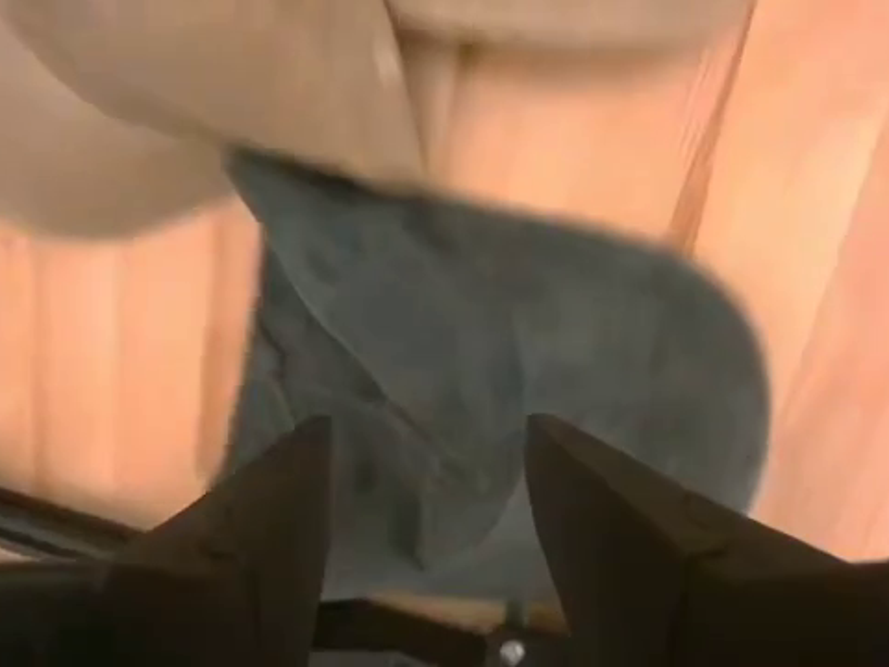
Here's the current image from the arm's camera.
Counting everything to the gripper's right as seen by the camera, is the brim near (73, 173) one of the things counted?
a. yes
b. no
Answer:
b
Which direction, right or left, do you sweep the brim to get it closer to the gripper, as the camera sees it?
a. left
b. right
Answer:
b
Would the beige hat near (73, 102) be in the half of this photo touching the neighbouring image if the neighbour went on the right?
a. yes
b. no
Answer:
b
